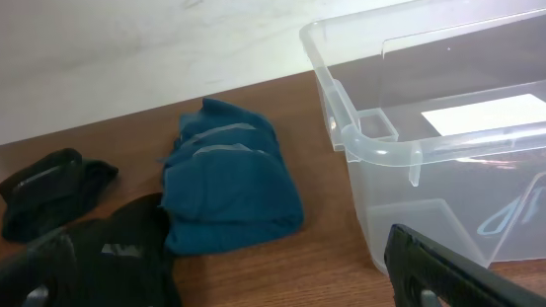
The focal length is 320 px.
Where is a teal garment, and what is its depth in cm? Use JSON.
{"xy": [227, 189], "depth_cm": 27.7}
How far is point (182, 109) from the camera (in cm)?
61.1
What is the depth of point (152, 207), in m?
0.327
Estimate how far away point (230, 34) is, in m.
0.583
